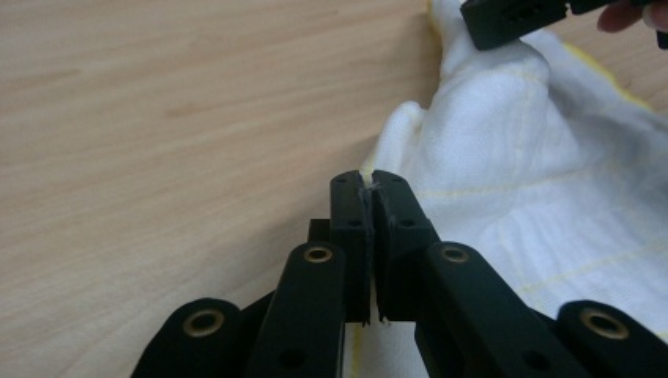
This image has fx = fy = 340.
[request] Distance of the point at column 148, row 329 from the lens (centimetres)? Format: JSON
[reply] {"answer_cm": 12.7}
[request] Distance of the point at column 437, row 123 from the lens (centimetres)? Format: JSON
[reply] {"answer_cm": 14.6}
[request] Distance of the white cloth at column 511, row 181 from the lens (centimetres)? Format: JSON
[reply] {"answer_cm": 17.0}
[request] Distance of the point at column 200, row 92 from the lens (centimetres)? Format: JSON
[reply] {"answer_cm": 19.8}
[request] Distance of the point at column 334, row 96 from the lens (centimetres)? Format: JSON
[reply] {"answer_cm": 20.8}
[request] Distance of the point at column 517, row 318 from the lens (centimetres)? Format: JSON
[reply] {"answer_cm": 5.5}
